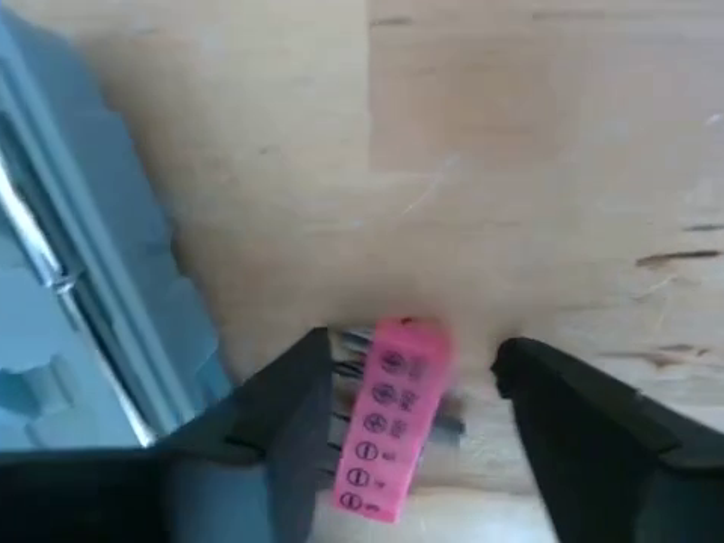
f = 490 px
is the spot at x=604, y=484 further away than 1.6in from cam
yes
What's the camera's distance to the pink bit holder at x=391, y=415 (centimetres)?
11.2
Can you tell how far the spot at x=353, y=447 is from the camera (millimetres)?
117
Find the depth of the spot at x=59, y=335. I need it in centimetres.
11.3
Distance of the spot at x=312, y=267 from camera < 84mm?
no
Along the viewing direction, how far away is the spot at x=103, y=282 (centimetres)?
9.5
